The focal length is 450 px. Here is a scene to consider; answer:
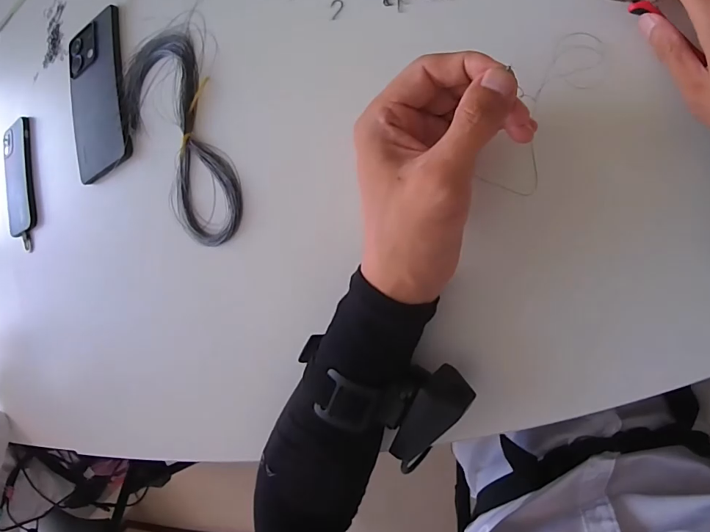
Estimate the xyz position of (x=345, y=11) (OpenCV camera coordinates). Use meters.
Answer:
(-0.013, -0.174, 0.274)

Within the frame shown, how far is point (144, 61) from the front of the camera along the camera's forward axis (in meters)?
0.334

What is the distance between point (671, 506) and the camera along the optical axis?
0.779 feet

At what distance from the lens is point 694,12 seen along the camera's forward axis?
156 mm

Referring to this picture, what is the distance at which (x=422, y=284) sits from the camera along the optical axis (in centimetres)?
22.5

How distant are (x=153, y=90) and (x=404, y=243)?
27.0 cm

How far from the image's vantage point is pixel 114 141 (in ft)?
1.134

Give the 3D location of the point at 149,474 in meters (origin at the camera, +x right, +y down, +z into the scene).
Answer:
(-0.511, 0.491, 0.917)

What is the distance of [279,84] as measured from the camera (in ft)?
0.980

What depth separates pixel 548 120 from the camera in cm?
23.9

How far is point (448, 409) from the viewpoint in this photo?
25.2cm

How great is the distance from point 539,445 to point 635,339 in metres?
0.193

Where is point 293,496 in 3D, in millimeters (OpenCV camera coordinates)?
(-48, 159, 283)

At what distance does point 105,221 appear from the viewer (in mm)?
388
